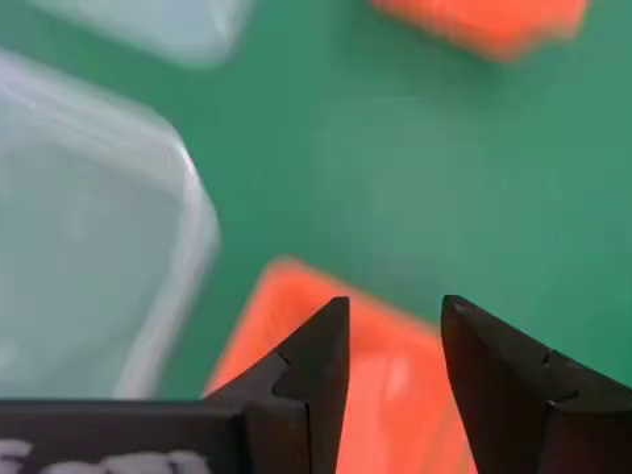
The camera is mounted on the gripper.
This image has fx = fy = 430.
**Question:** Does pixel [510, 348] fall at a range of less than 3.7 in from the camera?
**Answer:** Yes.

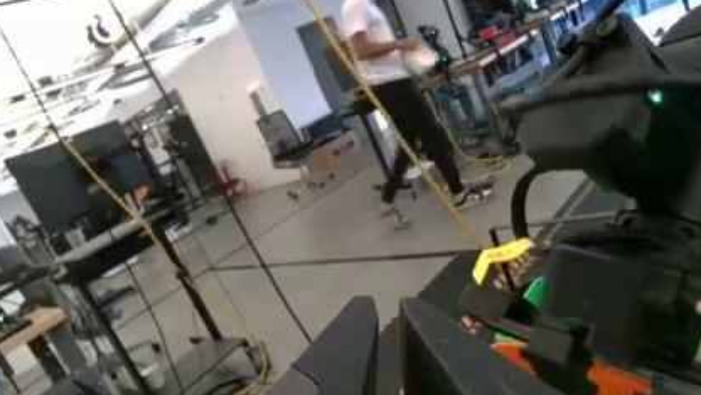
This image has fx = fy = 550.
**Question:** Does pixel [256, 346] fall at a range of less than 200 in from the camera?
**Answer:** Yes.

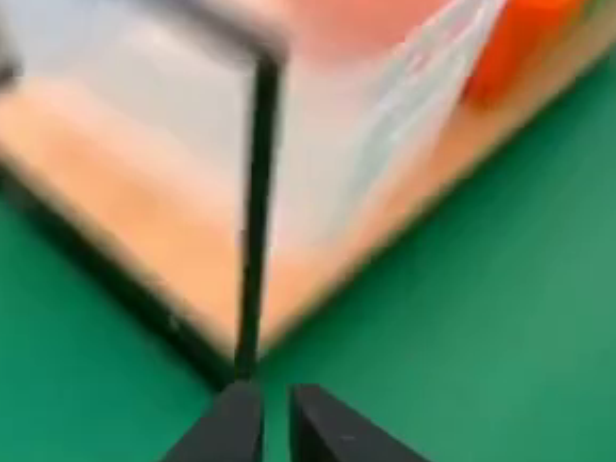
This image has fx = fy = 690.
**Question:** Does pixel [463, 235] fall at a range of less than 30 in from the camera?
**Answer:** Yes.

